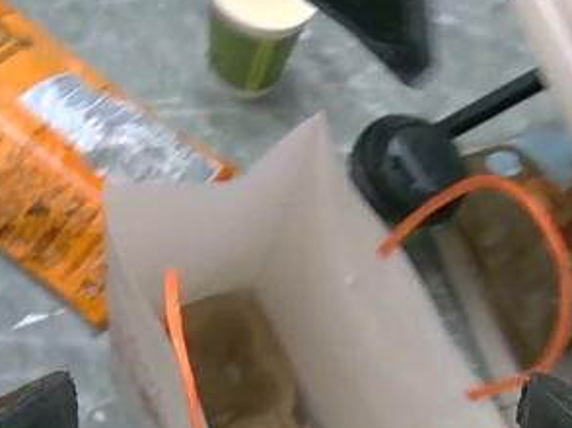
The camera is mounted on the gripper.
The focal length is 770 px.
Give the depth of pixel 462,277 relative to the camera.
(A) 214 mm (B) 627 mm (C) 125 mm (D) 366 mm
(B)
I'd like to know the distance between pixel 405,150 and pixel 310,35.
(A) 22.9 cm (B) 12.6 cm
(A)
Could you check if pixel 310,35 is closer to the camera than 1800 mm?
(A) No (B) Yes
(B)
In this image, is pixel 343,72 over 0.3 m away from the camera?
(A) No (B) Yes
(B)
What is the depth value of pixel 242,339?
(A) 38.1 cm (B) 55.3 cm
(B)
